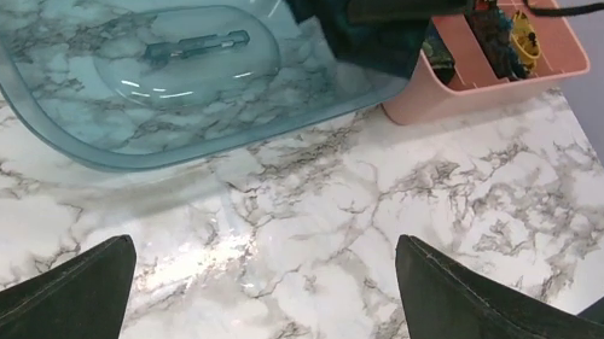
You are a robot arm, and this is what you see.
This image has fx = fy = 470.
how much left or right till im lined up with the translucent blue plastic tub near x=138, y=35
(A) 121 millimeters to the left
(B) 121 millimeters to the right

A

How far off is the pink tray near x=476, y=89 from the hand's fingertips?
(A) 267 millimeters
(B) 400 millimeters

B

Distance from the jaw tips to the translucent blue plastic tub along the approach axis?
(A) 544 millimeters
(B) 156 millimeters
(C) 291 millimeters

C

